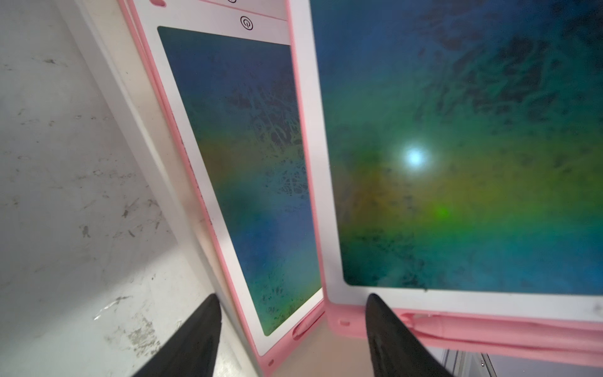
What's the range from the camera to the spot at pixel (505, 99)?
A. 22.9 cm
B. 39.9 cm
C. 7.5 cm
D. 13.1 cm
C
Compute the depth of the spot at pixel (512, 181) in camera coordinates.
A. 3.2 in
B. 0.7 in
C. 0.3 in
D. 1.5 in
A
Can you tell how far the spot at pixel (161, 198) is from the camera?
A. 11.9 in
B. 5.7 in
B
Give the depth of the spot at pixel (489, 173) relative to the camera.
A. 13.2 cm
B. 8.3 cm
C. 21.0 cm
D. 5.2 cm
B
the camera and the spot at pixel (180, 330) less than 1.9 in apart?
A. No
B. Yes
A
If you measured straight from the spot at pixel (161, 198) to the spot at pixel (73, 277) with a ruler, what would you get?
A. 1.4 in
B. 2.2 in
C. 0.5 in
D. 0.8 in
B
